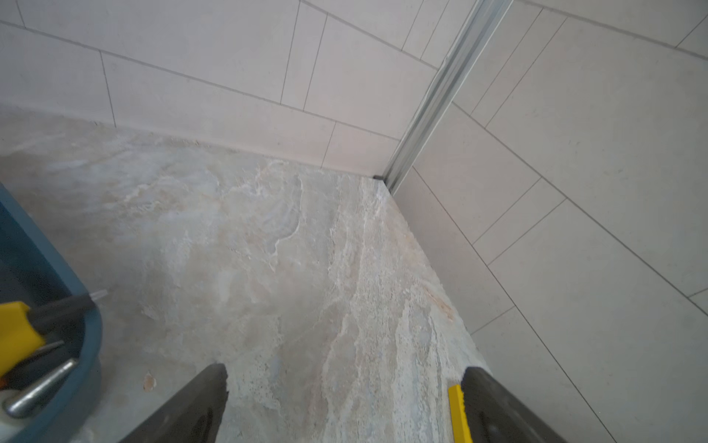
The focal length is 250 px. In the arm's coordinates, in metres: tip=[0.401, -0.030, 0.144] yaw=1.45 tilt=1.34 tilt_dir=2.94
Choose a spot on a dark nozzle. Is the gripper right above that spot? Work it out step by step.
Dark nozzle: pixel (69, 305)
Where the gripper would land: below the picture
Gap right in the picture: about -0.133 m
Gap up in the picture: about 0.036 m
Picture right, in the arm's axes = (cos(yaw), sin(yaw)) = (cos(1.45), sin(1.45)) = (0.121, 0.993)
Picture up, in the arm's axes = (-sin(yaw), cos(yaw)) = (-0.993, 0.121)
Move = gap right * picture right + gap up * picture up = -0.133 * (0.121, 0.993) + 0.036 * (-0.993, 0.121) = (-0.052, -0.128) m
Goal = tip + move = (0.401, -0.030) + (-0.052, -0.128) = (0.349, -0.158) m
Distance to move = sqrt((-0.052)^2 + (-0.128)^2) = 0.138 m
Lined up (within 0.02 m)? 0.138 >= 0.02, so no
